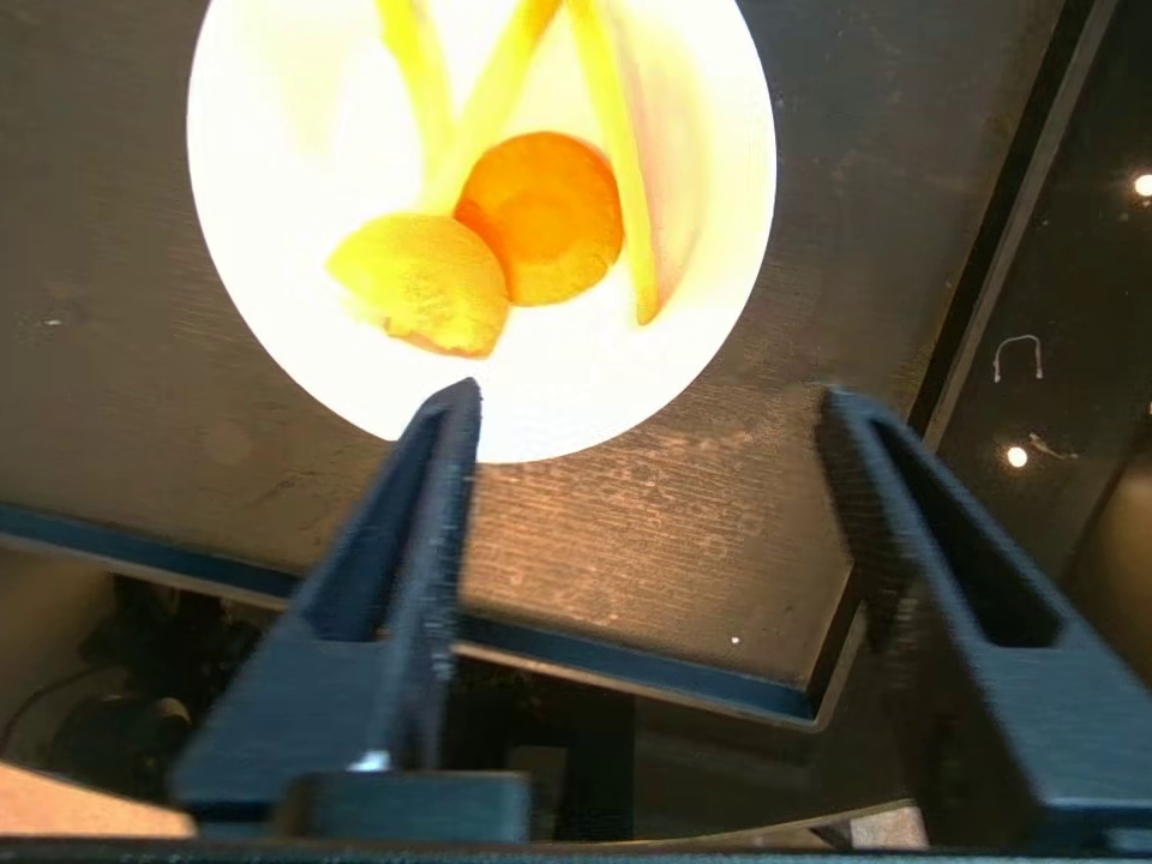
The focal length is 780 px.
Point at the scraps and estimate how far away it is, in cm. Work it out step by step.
Pixel: (541, 216)
Edge pixels: (492, 54), (492, 349)
Size in the image = 349 - 54 = 295 px
Actual size ≈ 7.0 cm
Depth = focal length * actual size / size in the image = 780 * 7.0 / 295 = 18.5 cm
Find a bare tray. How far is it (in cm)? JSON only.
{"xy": [4, 241], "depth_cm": 22.6}
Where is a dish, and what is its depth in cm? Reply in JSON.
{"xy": [301, 180], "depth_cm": 18.6}
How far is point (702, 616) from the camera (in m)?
0.246
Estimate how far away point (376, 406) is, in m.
0.182
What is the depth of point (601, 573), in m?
0.244
